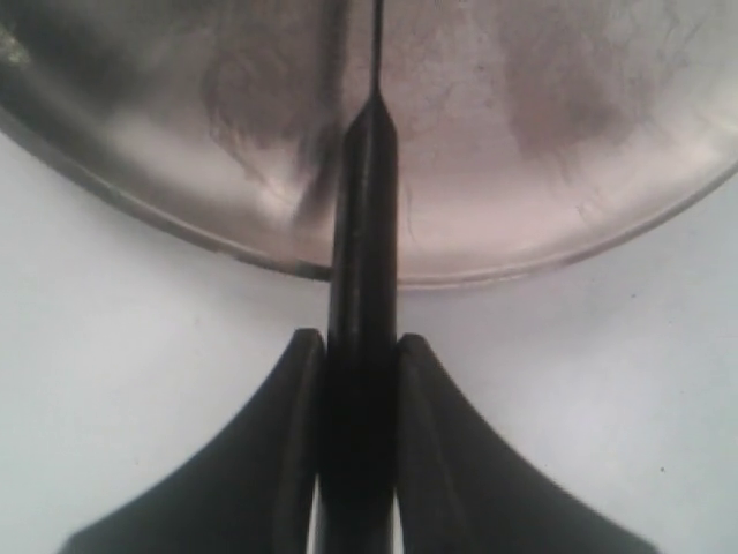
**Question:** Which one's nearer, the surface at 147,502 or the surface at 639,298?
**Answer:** the surface at 147,502

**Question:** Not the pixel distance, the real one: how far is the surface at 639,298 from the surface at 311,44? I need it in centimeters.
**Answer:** 11.9 centimetres

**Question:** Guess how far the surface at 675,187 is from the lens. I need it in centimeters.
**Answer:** 15.9 centimetres

